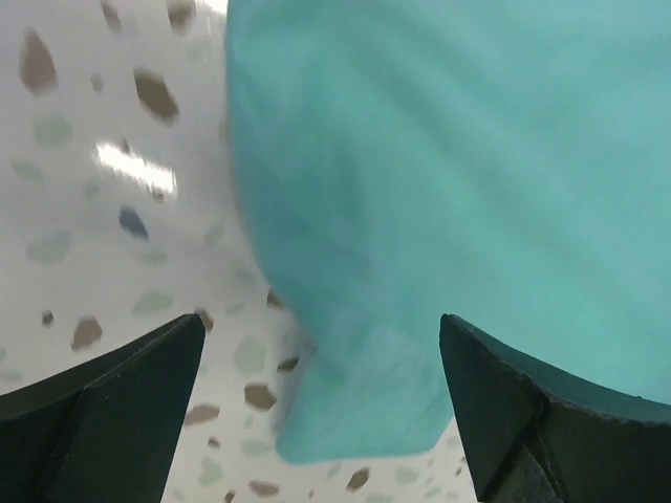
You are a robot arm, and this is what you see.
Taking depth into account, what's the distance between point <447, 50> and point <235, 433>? 22.9 cm.
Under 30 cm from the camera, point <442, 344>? Yes.
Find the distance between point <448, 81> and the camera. 18.5 cm.
